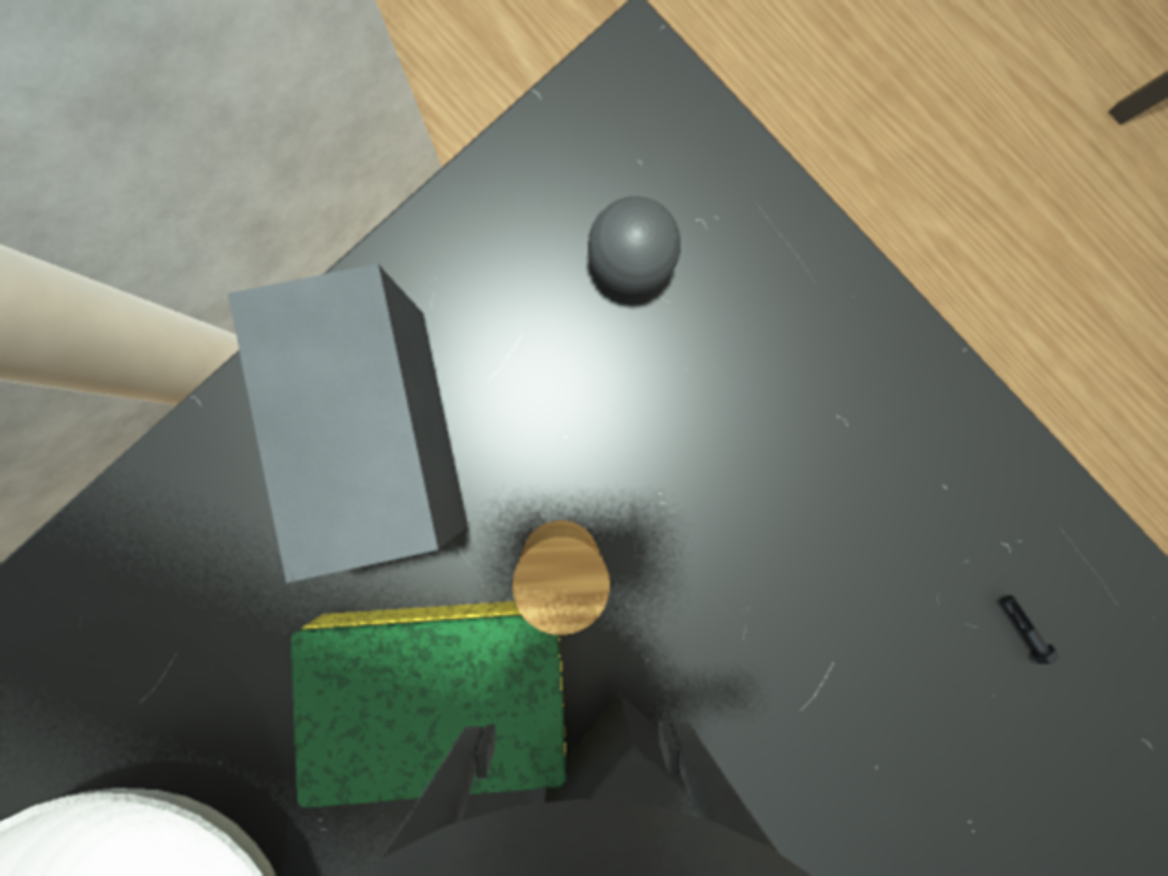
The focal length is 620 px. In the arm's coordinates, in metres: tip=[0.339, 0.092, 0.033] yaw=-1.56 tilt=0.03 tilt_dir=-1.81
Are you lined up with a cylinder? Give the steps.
Cylinder: pixel (561, 579)
Going straight down, the gripper lands at: (568, 604)
Error right in the picture: about -0.004 m
Error up in the picture: about 0.023 m
Picture right, in the arm's axes = (cos(yaw), sin(yaw)) = (cos(-1.56), sin(-1.56)) = (0.011, -1.000)
Picture up, in the arm's axes = (-sin(yaw), cos(yaw)) = (1.000, 0.011)
Move = error right * picture right + error up * picture up = -0.004 * (0.011, -1.000) + 0.023 * (1.000, 0.011) = (0.023, 0.004) m
Target = tip + move = (0.339, 0.092) + (0.023, 0.004) = (0.362, 0.096) m
Distance to move = sqrt(0.023^2 + 0.004^2) = 0.023 m
Lined up (within 0.02 m)? 0.023 >= 0.02, so no
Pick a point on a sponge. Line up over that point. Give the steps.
Sponge: pixel (418, 699)
Going straight down, the gripper lands at: (568, 604)
Error right in the picture: about -0.060 m
Error up in the picture: about -0.029 m
Picture right, in the arm's axes = (cos(yaw), sin(yaw)) = (cos(-1.56), sin(-1.56)) = (0.011, -1.000)
Picture up, in the arm's axes = (-sin(yaw), cos(yaw)) = (1.000, 0.011)
Move = error right * picture right + error up * picture up = -0.060 * (0.011, -1.000) + (-0.029) * (1.000, 0.011) = (-0.030, 0.060) m
Target = tip + move = (0.339, 0.092) + (-0.030, 0.060) = (0.309, 0.152) m
Distance to move = sqrt((-0.030)^2 + 0.060^2) = 0.067 m
Lined up before the move (within 0.02 m)? 0.067 >= 0.02, so no
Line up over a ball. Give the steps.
Ball: pixel (634, 245)
Going straight down, the gripper lands at: (568, 604)
Error right in the picture: about 0.027 m
Error up in the picture: about 0.151 m
Picture right, in the arm's axes = (cos(yaw), sin(yaw)) = (cos(-1.56), sin(-1.56)) = (0.011, -1.000)
Picture up, in the arm's axes = (-sin(yaw), cos(yaw)) = (1.000, 0.011)
Move = error right * picture right + error up * picture up = 0.027 * (0.011, -1.000) + 0.151 * (1.000, 0.011) = (0.151, -0.025) m
Target = tip + move = (0.339, 0.092) + (0.151, -0.025) = (0.490, 0.067) m
Distance to move = sqrt(0.151^2 + (-0.025)^2) = 0.153 m
Lined up before the move (within 0.02 m)? 0.153 >= 0.02, so no
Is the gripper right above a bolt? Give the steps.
Bolt: pixel (1030, 632)
Going straight down, the gripper lands at: (568, 604)
Error right in the picture: about 0.208 m
Error up in the picture: about -0.014 m
Picture right, in the arm's axes = (cos(yaw), sin(yaw)) = (cos(-1.56), sin(-1.56)) = (0.011, -1.000)
Picture up, in the arm's axes = (-sin(yaw), cos(yaw)) = (1.000, 0.011)
Move = error right * picture right + error up * picture up = 0.208 * (0.011, -1.000) + (-0.014) * (1.000, 0.011) = (-0.012, -0.208) m
Target = tip + move = (0.339, 0.092) + (-0.012, -0.208) = (0.327, -0.116) m
Distance to move = sqrt((-0.012)^2 + (-0.208)^2) = 0.208 m
Lined up (within 0.02 m)? 0.208 >= 0.02, so no
